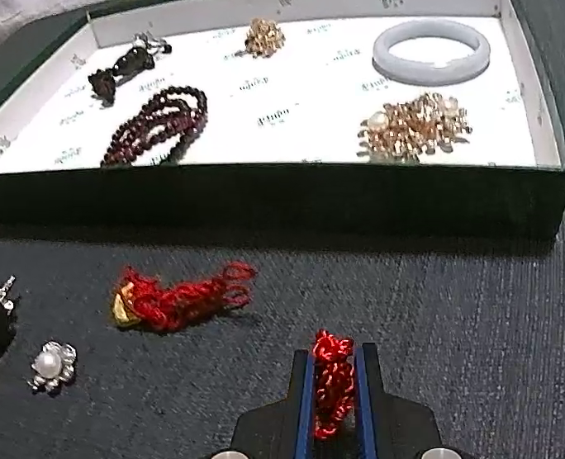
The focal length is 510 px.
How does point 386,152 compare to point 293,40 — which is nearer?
point 386,152

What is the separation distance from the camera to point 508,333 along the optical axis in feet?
0.488

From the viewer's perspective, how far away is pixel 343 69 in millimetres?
278

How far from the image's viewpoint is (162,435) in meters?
0.150

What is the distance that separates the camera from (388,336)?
0.159 metres

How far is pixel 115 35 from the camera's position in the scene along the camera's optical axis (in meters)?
0.382

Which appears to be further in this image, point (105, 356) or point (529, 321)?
point (105, 356)

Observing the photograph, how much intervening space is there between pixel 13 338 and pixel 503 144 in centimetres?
23.0

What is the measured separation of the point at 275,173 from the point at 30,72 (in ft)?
0.831

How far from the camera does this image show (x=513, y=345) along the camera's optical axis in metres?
0.146

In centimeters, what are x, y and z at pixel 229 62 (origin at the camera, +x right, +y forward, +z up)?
(-3.6, 31.5, 10.8)

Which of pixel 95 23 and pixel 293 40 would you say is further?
pixel 95 23

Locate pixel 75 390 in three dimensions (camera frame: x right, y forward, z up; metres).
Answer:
(-0.077, 0.169, -0.058)

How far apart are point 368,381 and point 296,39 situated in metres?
0.269

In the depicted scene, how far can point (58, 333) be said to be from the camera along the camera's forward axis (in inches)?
7.43

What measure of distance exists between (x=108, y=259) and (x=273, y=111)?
114 mm

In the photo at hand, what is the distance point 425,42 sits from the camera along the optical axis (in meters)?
0.285
